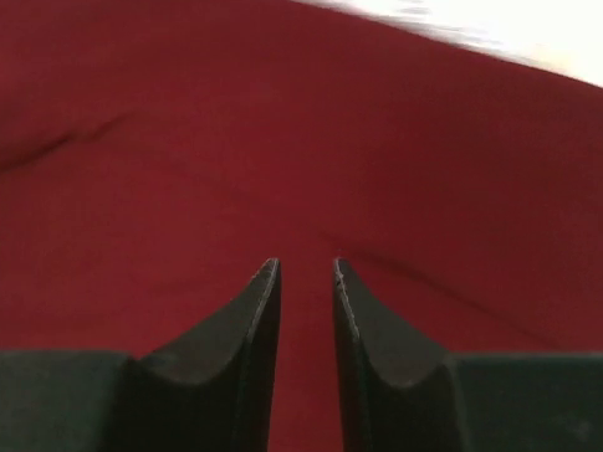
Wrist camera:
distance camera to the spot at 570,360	0.034 metres.
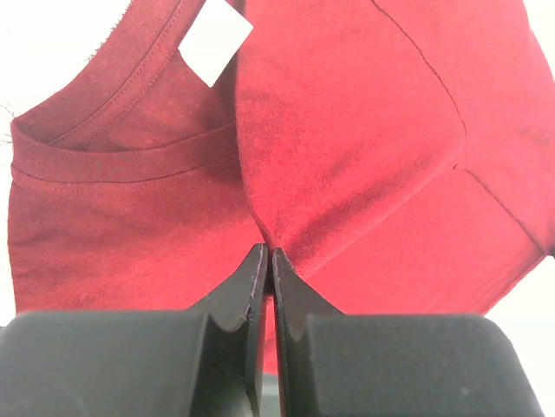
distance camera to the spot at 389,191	0.249 metres.
